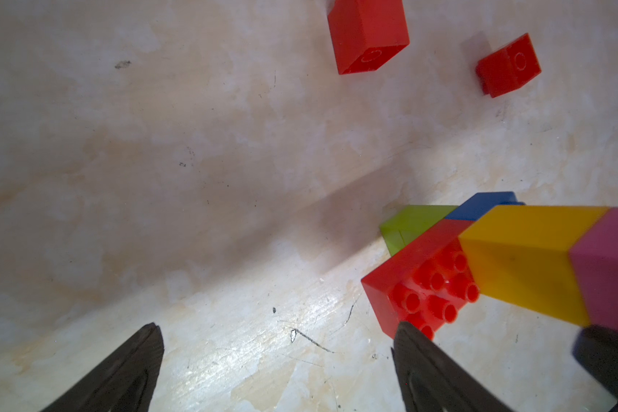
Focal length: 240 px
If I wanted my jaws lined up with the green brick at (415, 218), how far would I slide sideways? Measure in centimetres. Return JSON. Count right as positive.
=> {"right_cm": 9.5}
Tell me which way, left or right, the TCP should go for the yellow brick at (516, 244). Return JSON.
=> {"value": "right"}
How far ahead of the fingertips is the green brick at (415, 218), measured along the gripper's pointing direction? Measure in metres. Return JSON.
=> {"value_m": 0.079}
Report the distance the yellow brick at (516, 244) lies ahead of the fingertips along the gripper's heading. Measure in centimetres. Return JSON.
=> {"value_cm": 1.9}
